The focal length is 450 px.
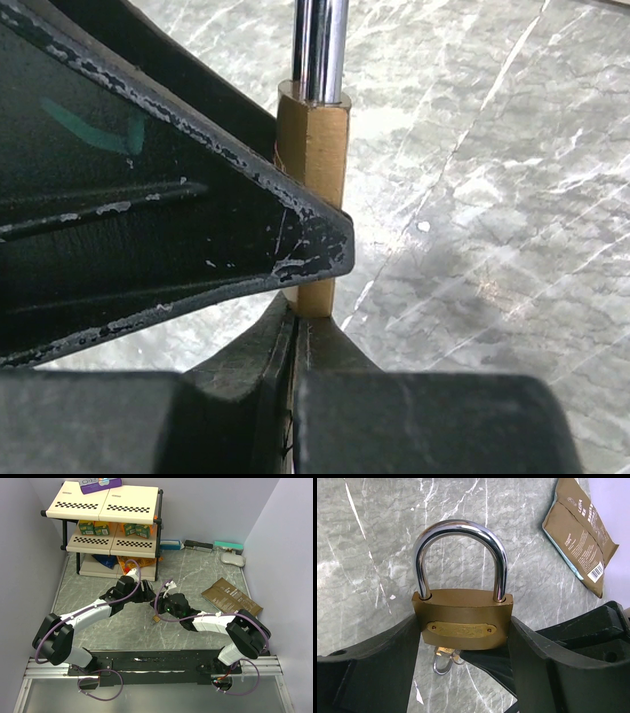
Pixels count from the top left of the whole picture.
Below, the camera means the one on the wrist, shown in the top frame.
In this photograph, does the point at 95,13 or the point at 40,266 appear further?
the point at 95,13

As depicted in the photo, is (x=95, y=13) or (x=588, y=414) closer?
(x=95, y=13)

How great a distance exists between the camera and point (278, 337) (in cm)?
9.7

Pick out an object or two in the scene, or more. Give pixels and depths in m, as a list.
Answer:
- padlock (325, 145): 0.092 m

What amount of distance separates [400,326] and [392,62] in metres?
0.172

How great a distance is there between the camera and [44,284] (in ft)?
0.272

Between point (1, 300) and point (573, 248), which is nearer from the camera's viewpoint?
point (1, 300)

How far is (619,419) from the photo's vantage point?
187 millimetres

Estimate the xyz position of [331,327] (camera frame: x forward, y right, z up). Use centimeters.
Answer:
(10.5, 0.4, -2.1)

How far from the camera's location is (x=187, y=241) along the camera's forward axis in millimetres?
87

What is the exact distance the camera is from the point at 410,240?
25.3cm

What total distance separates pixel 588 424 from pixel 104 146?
21.4cm

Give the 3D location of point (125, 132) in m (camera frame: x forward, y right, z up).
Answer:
(0.076, -0.032, 0.018)

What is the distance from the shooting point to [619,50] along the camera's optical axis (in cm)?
23.2

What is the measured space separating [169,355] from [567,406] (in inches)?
9.44

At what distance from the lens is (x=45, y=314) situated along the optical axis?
0.083 meters

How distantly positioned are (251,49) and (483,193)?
0.229 metres

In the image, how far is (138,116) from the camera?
0.075 m
